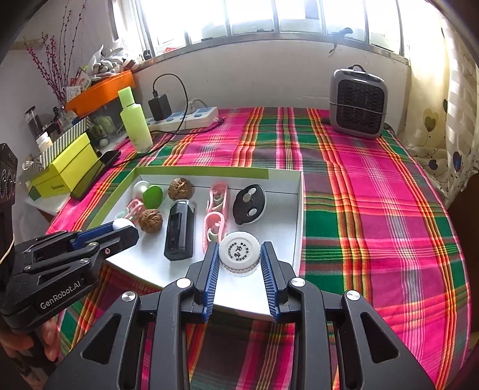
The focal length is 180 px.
<question>For a 5 centimeters opening, is the white round cap seen at (240, 247) narrow enough?</question>
<answer>yep</answer>
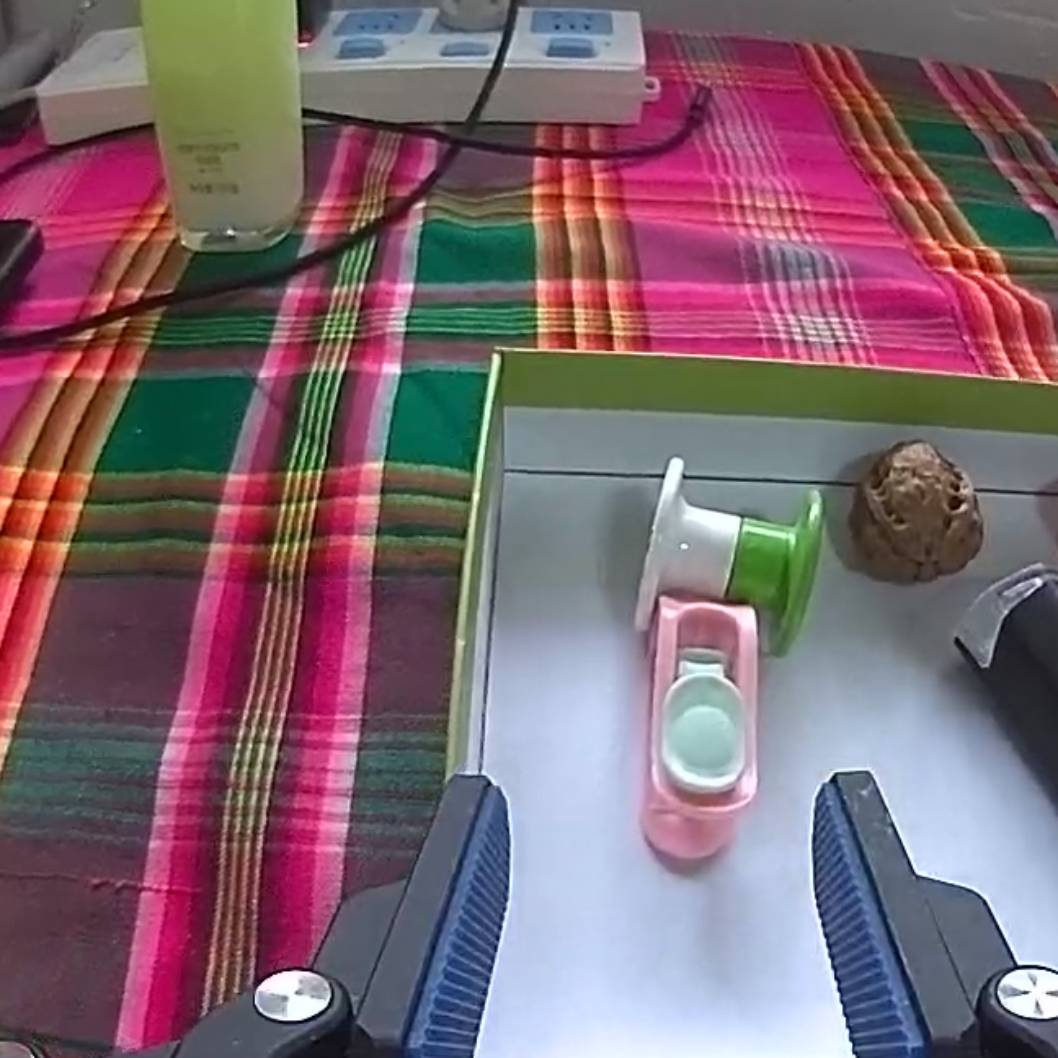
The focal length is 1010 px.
<question>For a 4.1 centimeters opening, is the walnut seen at (916, 523) narrow enough?</question>
<answer>yep</answer>
